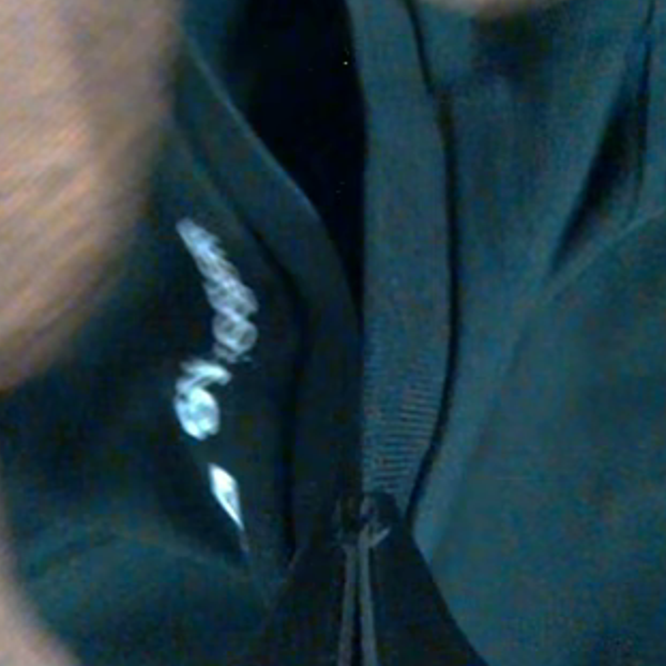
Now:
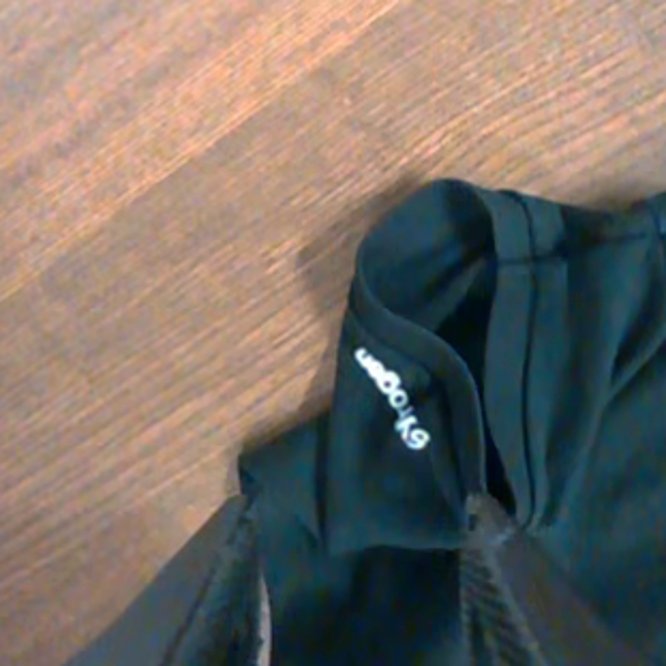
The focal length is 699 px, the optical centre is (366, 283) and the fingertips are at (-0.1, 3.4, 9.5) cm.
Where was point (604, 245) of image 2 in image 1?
[565, 48]
